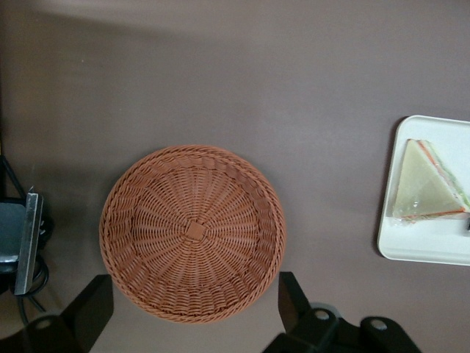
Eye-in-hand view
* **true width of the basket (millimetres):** 291
